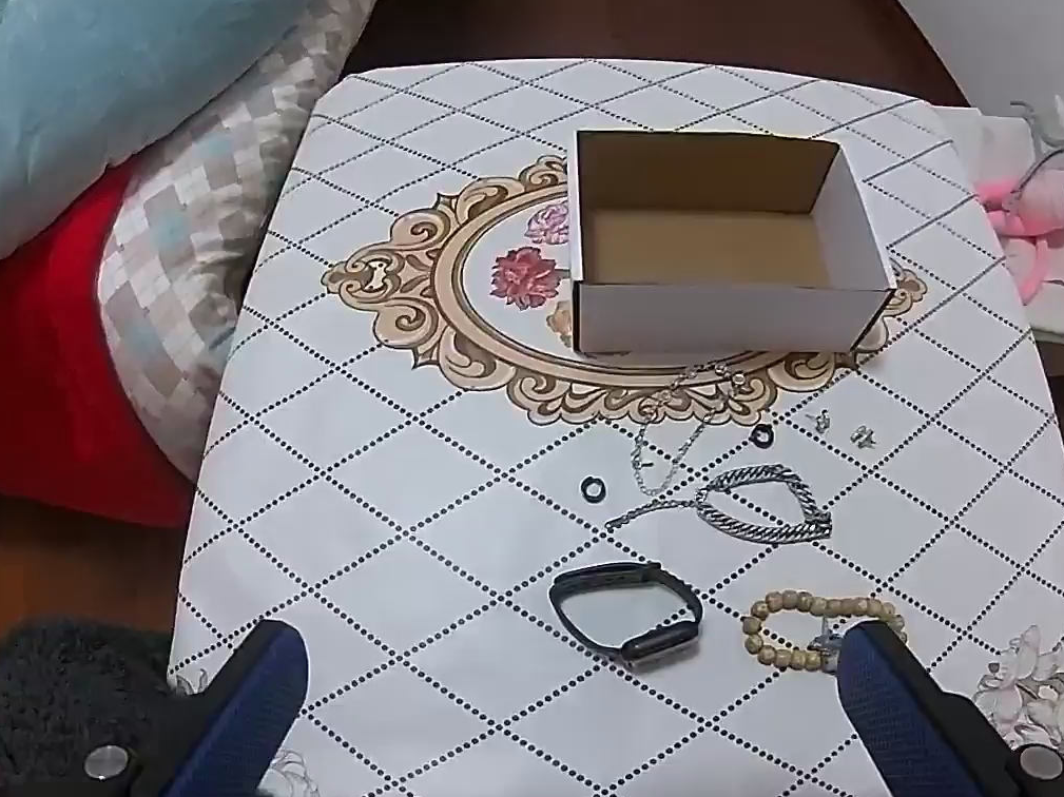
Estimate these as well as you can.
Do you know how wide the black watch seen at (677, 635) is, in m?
0.071 metres
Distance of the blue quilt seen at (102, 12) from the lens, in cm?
33.0 centimetres
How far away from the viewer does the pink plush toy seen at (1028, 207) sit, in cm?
72.1 centimetres
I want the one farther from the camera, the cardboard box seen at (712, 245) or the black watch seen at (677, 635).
the cardboard box
